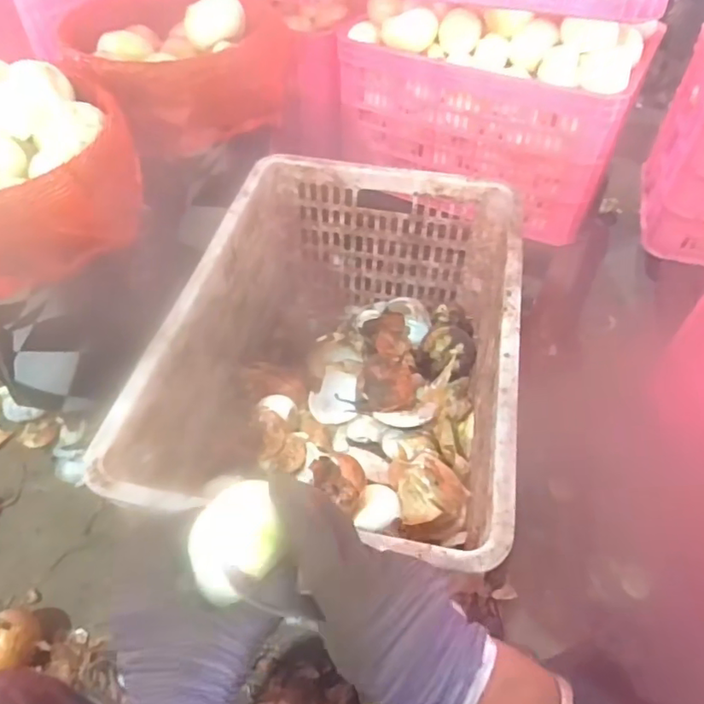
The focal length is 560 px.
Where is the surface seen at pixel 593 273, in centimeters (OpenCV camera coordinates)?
(49.4, -15.9, 116.7)

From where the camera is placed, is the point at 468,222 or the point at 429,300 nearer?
the point at 468,222

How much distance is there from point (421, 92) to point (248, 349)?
56.0 cm

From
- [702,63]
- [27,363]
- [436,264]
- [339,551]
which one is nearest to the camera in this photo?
[339,551]

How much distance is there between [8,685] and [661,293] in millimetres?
1093

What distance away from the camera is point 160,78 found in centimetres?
76.6

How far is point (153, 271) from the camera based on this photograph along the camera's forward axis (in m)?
0.911

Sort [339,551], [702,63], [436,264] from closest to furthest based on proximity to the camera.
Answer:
[339,551] → [436,264] → [702,63]

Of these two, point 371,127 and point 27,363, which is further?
point 371,127

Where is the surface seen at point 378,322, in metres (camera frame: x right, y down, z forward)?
(0.037, -0.040, 0.791)

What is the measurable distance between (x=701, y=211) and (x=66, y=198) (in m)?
0.962

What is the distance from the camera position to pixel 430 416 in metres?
0.699

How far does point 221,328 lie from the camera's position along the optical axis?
2.261 ft

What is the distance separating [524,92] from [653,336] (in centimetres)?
49.3

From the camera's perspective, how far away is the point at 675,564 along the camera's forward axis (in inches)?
29.37

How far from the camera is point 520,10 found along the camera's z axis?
0.923 m

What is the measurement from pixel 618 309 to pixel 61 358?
1038mm

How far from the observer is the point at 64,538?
84.3 centimetres

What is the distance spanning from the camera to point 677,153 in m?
1.045

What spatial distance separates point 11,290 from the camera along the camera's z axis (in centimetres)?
65.9

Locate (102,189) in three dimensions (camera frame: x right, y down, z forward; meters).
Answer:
(-0.288, -0.187, 0.647)

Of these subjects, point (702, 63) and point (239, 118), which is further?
point (702, 63)

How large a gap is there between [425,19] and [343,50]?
0.517 ft
